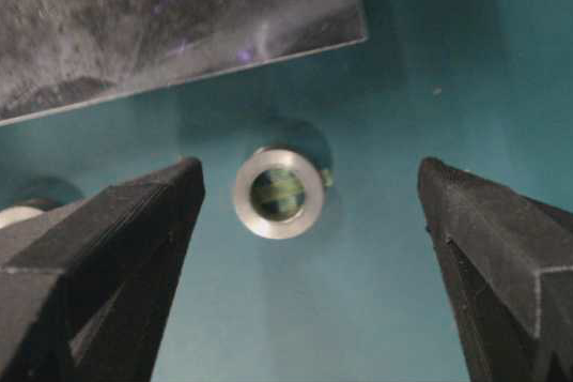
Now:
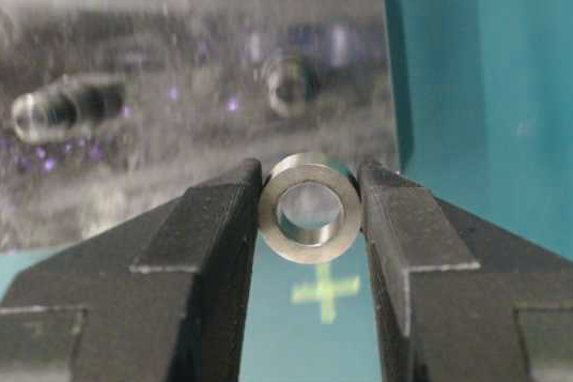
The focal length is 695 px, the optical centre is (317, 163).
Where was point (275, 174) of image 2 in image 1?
moved
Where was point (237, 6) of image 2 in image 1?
out of view
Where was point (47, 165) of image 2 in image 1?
out of view
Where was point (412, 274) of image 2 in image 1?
on the gripper
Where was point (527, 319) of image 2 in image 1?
on the gripper
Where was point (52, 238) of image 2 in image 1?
out of view
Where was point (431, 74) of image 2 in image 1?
out of view
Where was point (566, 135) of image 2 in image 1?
out of view
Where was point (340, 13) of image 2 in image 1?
out of view
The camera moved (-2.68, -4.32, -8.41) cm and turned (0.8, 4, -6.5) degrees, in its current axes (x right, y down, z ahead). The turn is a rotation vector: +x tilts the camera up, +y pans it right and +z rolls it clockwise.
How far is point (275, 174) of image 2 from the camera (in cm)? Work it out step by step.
Same point in image 1: it moved, so can't triangulate
Depth ≈ 15.6 cm
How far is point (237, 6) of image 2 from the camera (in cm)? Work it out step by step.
Same point in image 1: out of view, so can't triangulate
Depth ≈ 23.4 cm
